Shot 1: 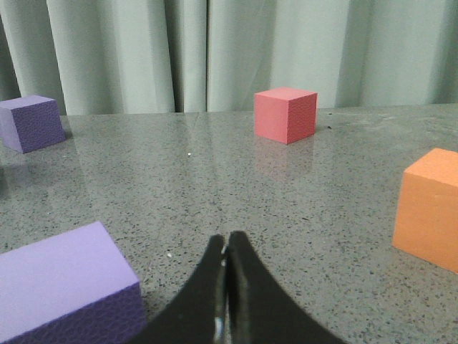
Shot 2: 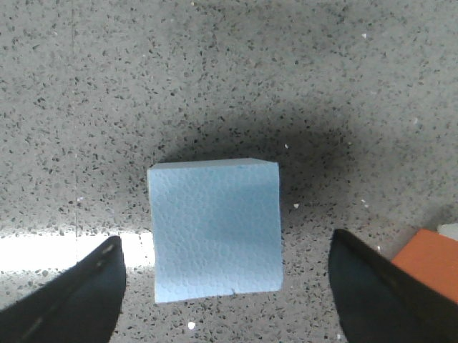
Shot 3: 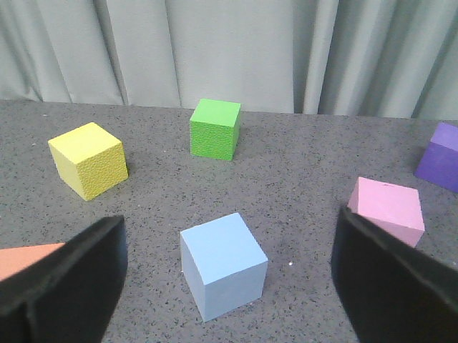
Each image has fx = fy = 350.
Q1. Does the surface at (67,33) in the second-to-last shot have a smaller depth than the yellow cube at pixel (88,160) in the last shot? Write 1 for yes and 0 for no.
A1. 1

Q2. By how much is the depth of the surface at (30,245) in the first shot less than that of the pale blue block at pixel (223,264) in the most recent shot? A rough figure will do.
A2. 118 mm

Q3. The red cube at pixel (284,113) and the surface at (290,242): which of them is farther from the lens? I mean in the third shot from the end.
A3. The red cube at pixel (284,113)

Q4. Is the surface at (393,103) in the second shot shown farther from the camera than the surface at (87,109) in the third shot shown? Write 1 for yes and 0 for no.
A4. 0

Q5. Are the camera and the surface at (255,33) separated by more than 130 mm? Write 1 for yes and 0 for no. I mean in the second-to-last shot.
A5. 1

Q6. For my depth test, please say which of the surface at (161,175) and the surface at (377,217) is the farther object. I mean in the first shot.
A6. The surface at (161,175)

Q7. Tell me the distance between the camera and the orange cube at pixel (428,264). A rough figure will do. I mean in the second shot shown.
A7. Approx. 207 mm

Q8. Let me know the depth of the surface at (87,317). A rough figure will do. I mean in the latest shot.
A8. Approx. 82 mm

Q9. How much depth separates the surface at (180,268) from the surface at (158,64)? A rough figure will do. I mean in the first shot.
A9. Approx. 349 mm

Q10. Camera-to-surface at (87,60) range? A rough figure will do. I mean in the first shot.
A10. Approx. 620 mm

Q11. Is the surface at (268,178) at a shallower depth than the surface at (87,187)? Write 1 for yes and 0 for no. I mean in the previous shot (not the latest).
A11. 1

